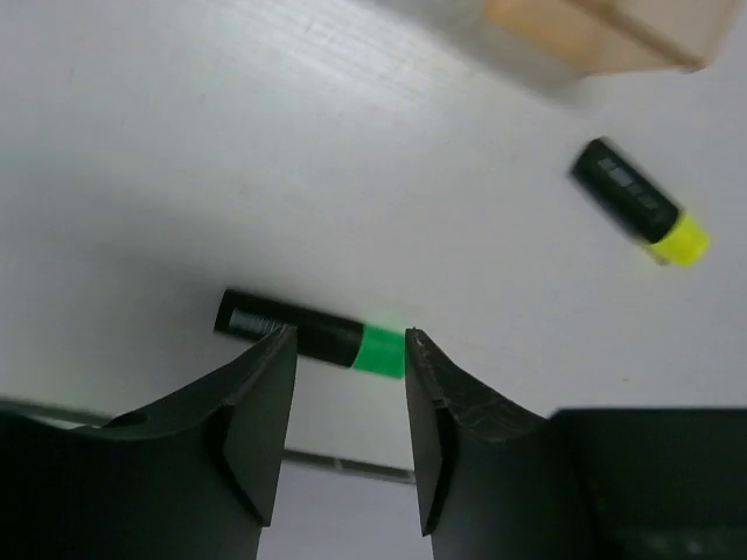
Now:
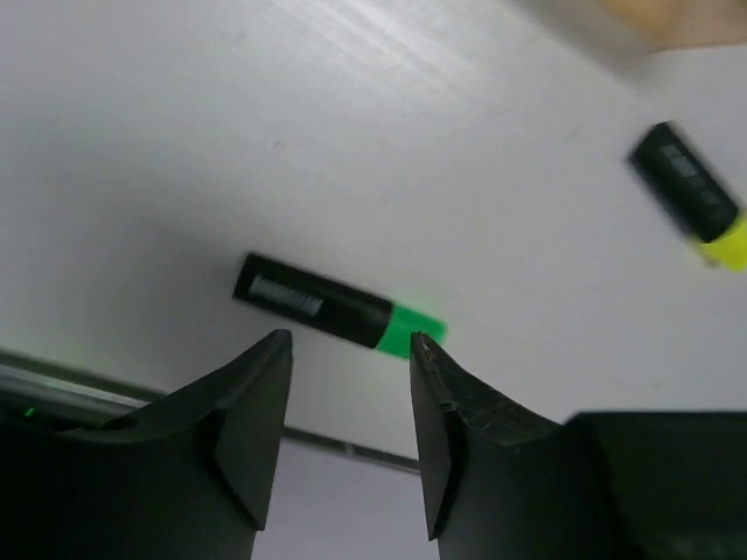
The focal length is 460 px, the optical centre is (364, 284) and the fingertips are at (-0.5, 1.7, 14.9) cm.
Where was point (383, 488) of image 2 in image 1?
[374, 498]
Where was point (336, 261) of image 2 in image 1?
[309, 290]
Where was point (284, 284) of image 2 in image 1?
[260, 314]
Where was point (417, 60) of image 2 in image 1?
[364, 103]
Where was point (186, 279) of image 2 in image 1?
[169, 317]
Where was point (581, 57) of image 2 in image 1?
[515, 87]
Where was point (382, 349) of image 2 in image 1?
[358, 367]
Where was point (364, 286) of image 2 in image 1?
[336, 311]
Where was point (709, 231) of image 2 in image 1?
[654, 233]
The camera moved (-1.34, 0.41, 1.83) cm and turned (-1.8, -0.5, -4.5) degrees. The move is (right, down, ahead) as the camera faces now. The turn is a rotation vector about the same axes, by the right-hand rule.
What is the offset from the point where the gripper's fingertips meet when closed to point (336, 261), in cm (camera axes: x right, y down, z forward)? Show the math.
Match in image 1: (309, 290)
Lens distortion: small
With the camera's turn undone = (309, 290) rotated by (1.8, 0.5, 4.5) degrees = (313, 271)
Parallax in x = 313 − 336 = -23 px
Pixels from centre = 313 − 364 = -51 px
Depth = (focal length × move right − pixels from centre × move ahead) ÷ parallax = (460 × (-1.34) − (-51) × 1.83) ÷ (-23) = (-616.4 − (-93.33)) ÷ (-23) = -523.07 ÷ (-23) = 22.7 cm
Right of the camera = (x − centre x) × depth ÷ focal length = (336 − 364) × 22.7 ÷ 460 = -1.4 cm
Down from the camera = (y − centre y) × depth ÷ focal length = (261 − 284) × 22.7 ÷ 460 = -1.1 cm
From the fingertips = (right, down, depth) − fingertips = (-1.4, -1.1, 22.7) − (-0.5, 1.7, 14.9) = (-0.9, -2.8, 7.8) cm
Between the fingers? no
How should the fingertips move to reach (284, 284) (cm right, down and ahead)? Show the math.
Match in image 1: (260, 314)
Lens distortion: small
With the camera's turn undone = (260, 314) rotated by (1.8, 0.5, 4.5) degrees = (263, 291)
Parallax in x = 263 − 284 = -21 px
Pixels from centre = 263 − 364 = -101 px
Depth = (focal length × move right − pixels from centre × move ahead) ÷ parallax = (460 × (-1.34) − (-101) × 1.83) ÷ (-21) = (-616.4 − (-184.83)) ÷ (-21) = -431.57 ÷ (-21) = 20.6 cm
Right of the camera = (x − centre x) × depth ÷ focal length = (284 − 364) × 20.6 ÷ 460 = -3.6 cm
Down from the camera = (y − centre y) × depth ÷ focal length = (284 − 284) × 20.6 ÷ 460 = 0.0 cm
From the fingertips = (right, down, depth) − fingertips = (-3.6, 0.0, 20.6) − (-0.5, 1.7, 14.9) = (-3.1, -1.7, 5.7) cm
Between the fingers? no
